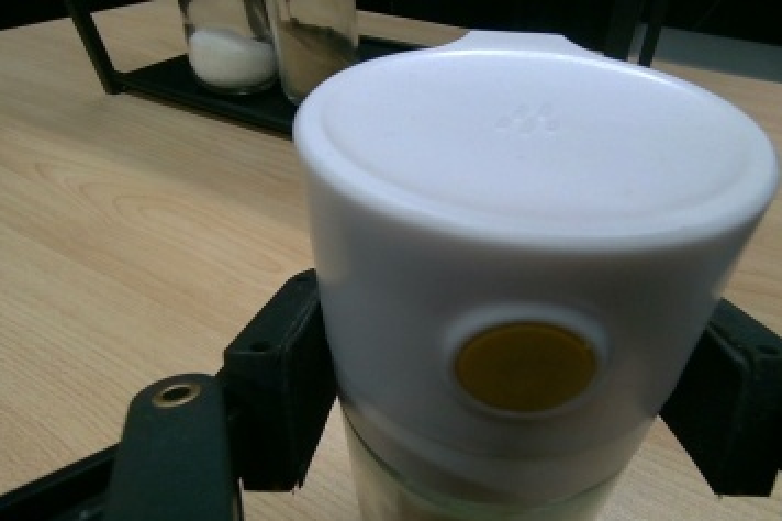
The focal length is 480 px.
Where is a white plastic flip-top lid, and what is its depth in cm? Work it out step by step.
Pixel: (515, 137)
Opposite edges: (298, 119), (775, 160)
Span in the image = √((775 − 298)² + (160 − 119)²) = 479 px
Real span ≈ 4.9 cm
Depth = focal length × real span / span in the image = 480 × 4.9 / 479 = 4.9 cm
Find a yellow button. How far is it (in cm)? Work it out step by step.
Pixel: (528, 363)
Opposite edges: (455, 368), (596, 368)
Span in the image = 596 − 455 = 141 px
Real span ≈ 1.4 cm
Depth = focal length × real span / span in the image = 480 × 1.4 / 141 = 4.8 cm
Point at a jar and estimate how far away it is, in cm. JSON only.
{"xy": [229, 42], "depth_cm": 34.5}
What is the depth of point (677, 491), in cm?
15.8
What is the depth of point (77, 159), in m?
0.307
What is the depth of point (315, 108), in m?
0.053
